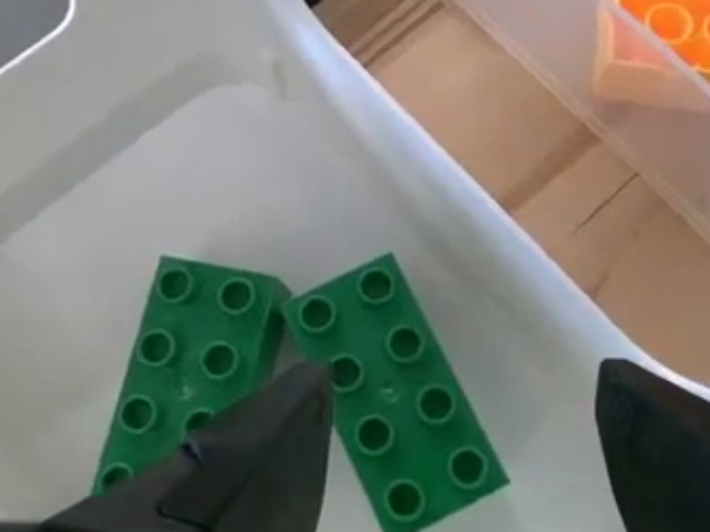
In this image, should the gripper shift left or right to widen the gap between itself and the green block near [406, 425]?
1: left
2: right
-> 2
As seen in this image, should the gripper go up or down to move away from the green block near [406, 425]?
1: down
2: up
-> 2
